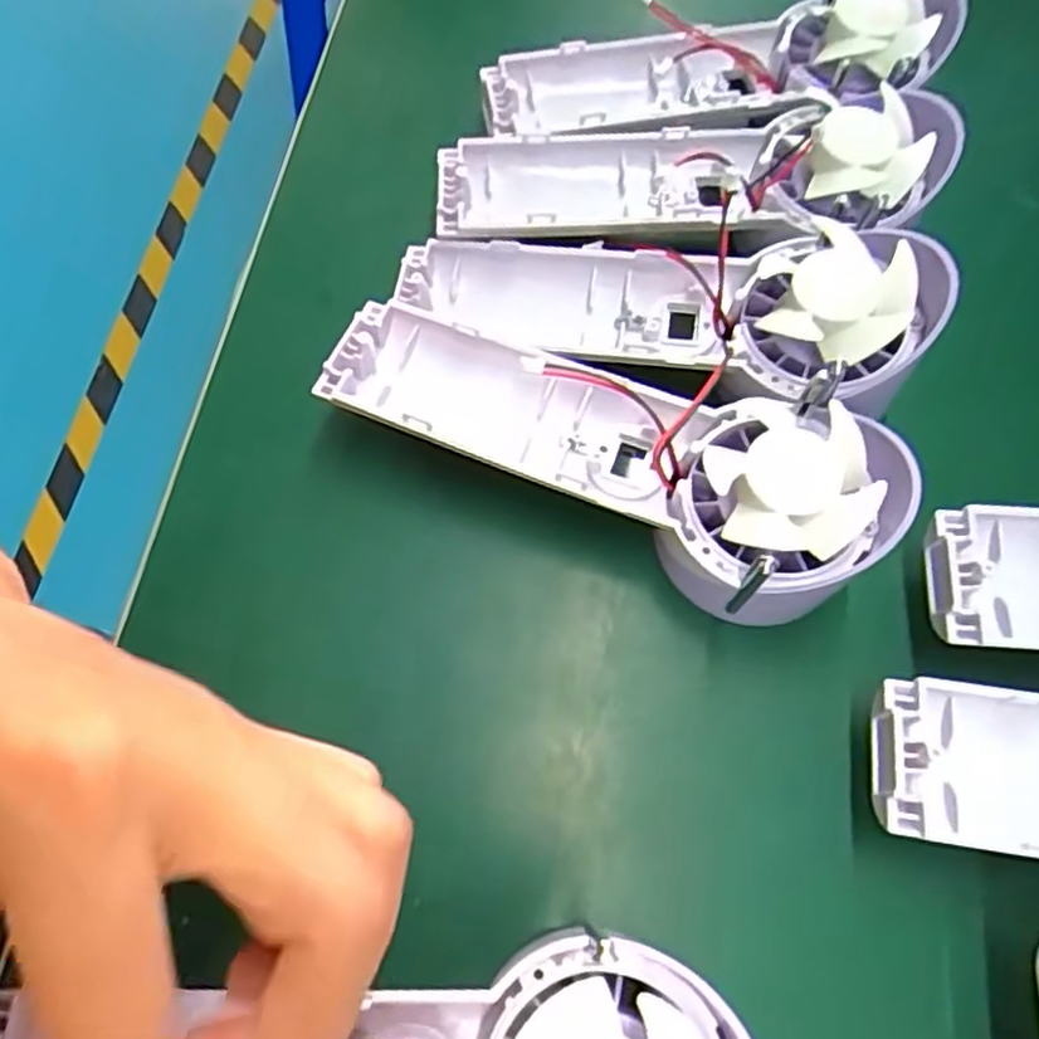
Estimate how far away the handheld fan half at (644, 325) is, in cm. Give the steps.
Opposite edges: (394, 298), (958, 298)
Actual size ~ 18.9 cm
Size in pixels = 958 - 394 = 564 px
Focal length ~ 840 px
Depth = focal length * actual size / size in pixels = 840 * 18.9 / 564 = 28.1 cm
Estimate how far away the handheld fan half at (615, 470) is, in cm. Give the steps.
Opposite edges: (365, 305), (880, 559)
Actual size ~ 17.9 cm
Size in pixels = sqrt((880 - 365)**2 + (559 - 305)**2) = 574 px
Depth = focal length * actual size / size in pixels = 840 * 17.9 / 574 = 26.2 cm
